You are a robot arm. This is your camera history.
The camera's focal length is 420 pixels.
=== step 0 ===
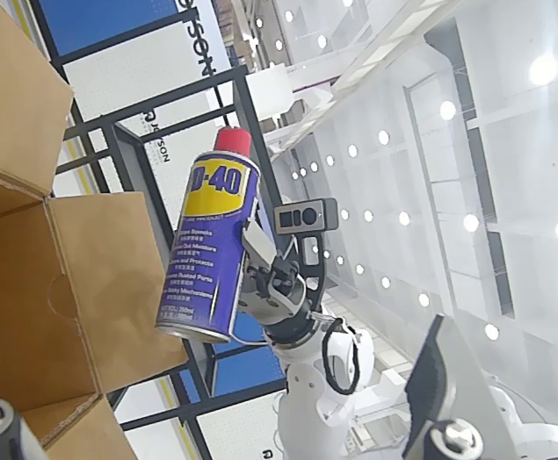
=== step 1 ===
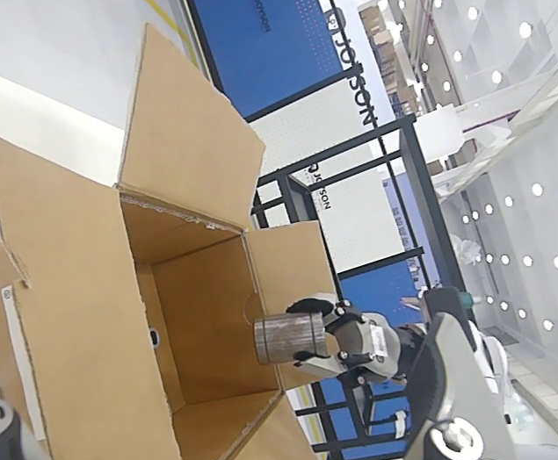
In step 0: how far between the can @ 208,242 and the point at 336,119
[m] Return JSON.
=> {"answer_m": 7.27}
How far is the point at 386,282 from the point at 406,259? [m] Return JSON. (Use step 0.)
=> {"answer_m": 0.59}
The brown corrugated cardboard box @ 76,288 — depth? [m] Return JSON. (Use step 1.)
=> {"answer_m": 0.21}
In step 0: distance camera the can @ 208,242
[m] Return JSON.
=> {"answer_m": 0.34}
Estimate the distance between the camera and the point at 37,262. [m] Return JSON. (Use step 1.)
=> {"answer_m": 0.19}
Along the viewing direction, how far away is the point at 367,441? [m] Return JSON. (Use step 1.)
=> {"answer_m": 1.13}
